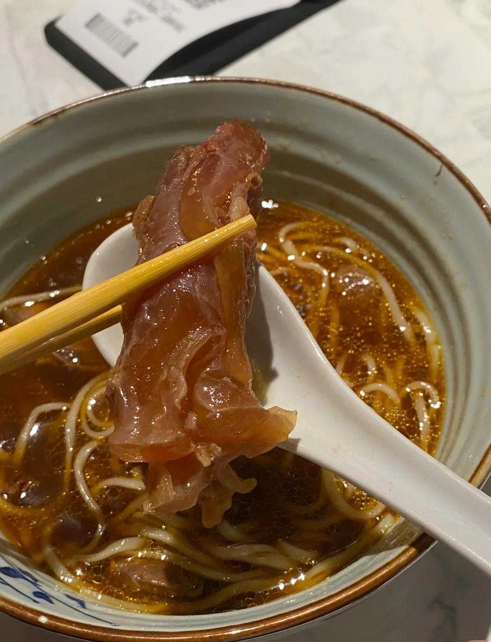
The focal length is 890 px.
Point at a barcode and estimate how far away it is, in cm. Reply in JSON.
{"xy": [111, 34], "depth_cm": 41.4}
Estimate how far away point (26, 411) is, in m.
0.29
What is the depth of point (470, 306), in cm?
26.9
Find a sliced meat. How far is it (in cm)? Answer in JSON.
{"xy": [193, 336], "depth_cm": 23.5}
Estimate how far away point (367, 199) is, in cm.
31.0
